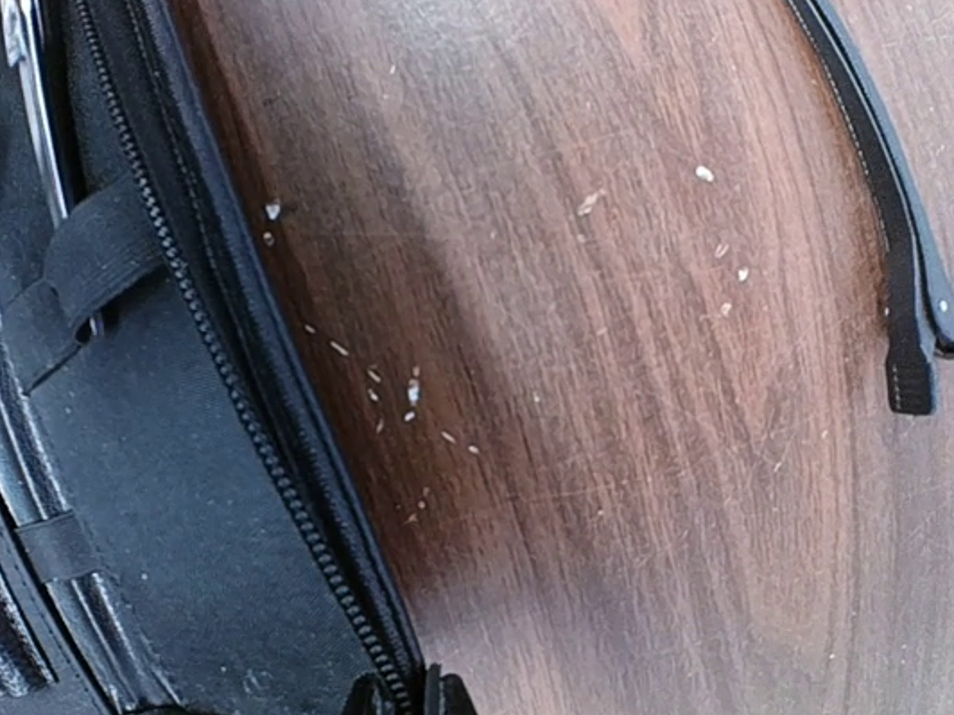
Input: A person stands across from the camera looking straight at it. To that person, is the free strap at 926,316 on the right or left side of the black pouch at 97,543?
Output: Left.
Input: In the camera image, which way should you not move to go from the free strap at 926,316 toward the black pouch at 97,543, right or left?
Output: Right.
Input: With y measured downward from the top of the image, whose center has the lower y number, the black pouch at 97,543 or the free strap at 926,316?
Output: The free strap.
